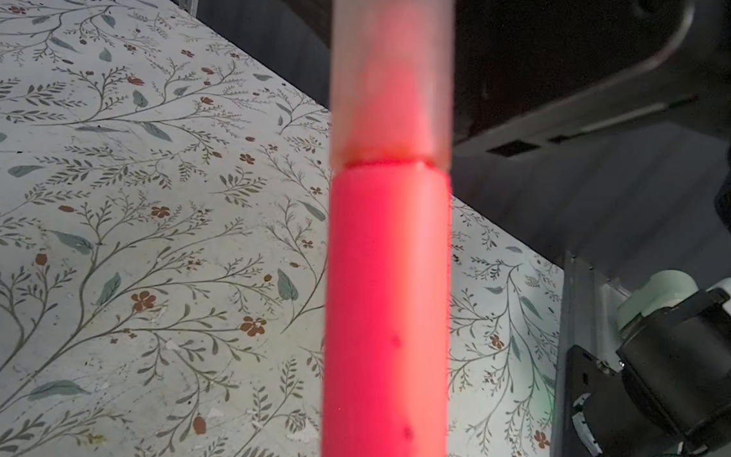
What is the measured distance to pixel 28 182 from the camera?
33.0cm

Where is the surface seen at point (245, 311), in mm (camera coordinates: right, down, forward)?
(-91, 59, 327)

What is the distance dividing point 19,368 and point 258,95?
1.387 ft

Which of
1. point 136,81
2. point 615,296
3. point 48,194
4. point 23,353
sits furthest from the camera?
point 615,296

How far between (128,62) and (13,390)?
1.268 ft

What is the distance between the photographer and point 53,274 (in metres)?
0.28

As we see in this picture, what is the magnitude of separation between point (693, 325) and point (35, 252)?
45.3cm

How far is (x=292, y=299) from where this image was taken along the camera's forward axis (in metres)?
0.35

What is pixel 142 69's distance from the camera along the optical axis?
1.676 ft

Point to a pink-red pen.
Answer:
(383, 367)

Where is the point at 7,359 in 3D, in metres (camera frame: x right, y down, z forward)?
(-0.197, 0.068, 0.238)

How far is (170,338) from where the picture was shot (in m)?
0.29

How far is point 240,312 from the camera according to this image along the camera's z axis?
0.32 m

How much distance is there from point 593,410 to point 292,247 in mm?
293

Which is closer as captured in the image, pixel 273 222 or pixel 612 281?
pixel 273 222

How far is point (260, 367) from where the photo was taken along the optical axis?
0.975ft

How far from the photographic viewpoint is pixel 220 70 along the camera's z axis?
588 millimetres

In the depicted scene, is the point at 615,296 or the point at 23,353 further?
the point at 615,296

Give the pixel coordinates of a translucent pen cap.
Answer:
[391,34]
